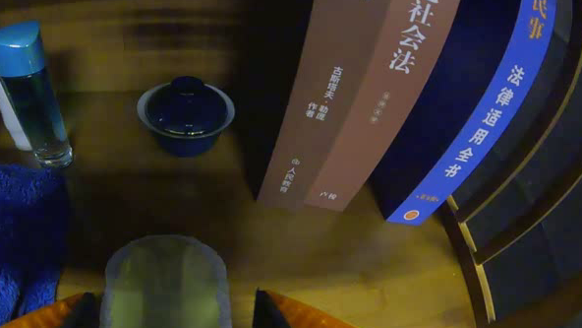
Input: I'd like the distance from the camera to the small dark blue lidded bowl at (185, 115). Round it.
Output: Around 0.23 meters.
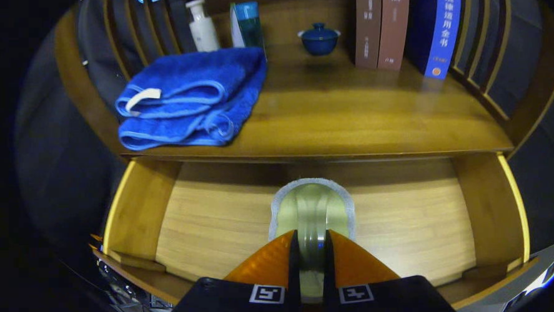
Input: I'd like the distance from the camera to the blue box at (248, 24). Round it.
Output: Around 0.26 meters.
